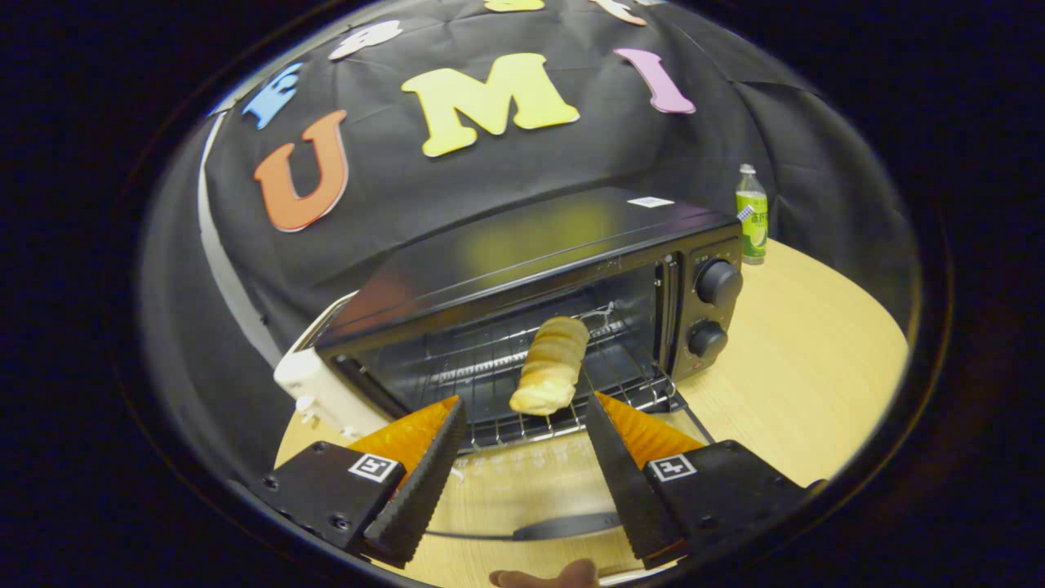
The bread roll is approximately 4.1 cm in width.
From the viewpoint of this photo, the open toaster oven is 13.1 cm away.
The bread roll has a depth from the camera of 17.8 cm.
